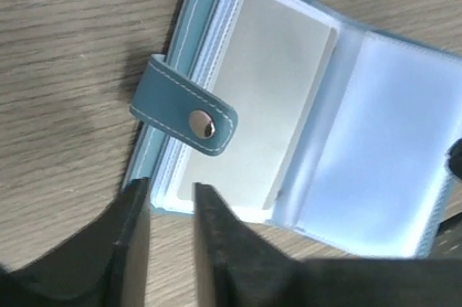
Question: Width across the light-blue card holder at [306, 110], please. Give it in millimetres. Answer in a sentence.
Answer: Width-wise, the light-blue card holder at [306, 110] comes in at 100 millimetres.

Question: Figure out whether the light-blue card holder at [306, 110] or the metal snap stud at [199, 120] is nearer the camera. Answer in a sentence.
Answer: Of the light-blue card holder at [306, 110] and the metal snap stud at [199, 120], the one nearer the lens is the metal snap stud.

